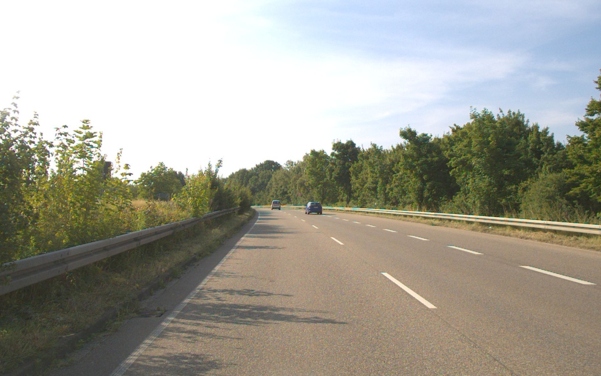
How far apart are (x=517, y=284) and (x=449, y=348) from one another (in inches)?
213

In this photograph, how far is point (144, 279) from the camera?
9.90 metres

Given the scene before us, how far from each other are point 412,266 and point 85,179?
26.4ft

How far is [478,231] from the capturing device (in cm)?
2914

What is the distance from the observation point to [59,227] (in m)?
8.23

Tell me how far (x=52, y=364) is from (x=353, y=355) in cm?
289

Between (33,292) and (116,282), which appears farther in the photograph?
(116,282)

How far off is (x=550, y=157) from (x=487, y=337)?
3490 cm

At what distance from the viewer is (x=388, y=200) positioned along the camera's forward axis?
64259mm

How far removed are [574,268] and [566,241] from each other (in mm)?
7583

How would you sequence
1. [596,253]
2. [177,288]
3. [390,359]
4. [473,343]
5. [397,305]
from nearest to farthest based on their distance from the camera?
[390,359]
[473,343]
[397,305]
[177,288]
[596,253]

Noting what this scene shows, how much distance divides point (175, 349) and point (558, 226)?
780 inches

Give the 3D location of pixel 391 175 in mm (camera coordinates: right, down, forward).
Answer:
(9946, -1329, 62416)

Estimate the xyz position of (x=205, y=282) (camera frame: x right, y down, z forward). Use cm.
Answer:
(-180, 172, 1087)

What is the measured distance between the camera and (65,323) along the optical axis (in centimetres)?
619

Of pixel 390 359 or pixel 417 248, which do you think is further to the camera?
pixel 417 248

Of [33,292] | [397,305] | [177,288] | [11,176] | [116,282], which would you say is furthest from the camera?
[177,288]

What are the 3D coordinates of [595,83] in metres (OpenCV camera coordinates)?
(14.44, -4.89, 28.16)

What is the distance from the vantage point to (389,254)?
660 inches

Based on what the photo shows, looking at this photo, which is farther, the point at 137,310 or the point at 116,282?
the point at 116,282

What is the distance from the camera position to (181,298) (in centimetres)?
923

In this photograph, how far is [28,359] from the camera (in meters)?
4.93

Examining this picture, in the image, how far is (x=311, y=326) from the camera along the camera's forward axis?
721 cm
